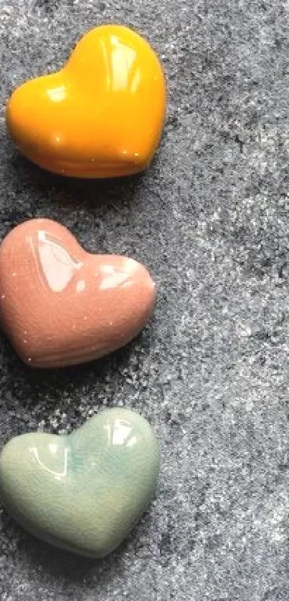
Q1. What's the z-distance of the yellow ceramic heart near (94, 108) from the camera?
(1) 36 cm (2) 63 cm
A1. 1

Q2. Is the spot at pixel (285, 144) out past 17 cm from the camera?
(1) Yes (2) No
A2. 1

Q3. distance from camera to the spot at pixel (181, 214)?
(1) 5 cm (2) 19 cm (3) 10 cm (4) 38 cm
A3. 4

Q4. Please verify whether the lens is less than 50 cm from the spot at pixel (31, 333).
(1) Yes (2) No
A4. 1

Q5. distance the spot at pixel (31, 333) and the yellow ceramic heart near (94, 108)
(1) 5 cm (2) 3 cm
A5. 1

